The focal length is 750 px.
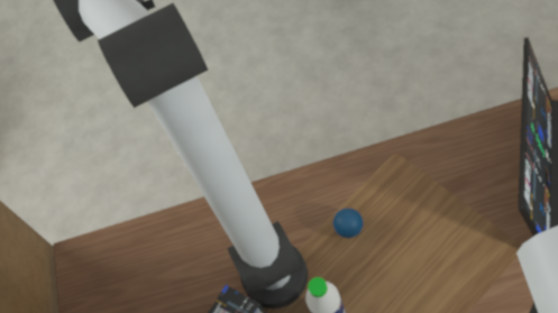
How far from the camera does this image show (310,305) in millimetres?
1244

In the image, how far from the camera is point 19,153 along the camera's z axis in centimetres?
266.7

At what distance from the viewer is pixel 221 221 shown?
1185 millimetres

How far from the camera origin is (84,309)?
1.466 meters

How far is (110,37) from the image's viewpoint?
0.897 metres

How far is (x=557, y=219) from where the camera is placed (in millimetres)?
1356

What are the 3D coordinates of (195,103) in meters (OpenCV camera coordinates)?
(-0.107, -0.068, 0.967)

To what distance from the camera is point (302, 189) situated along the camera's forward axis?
1502 millimetres

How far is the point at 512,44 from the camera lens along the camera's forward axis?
249.3 centimetres

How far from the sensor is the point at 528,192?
3.977 ft
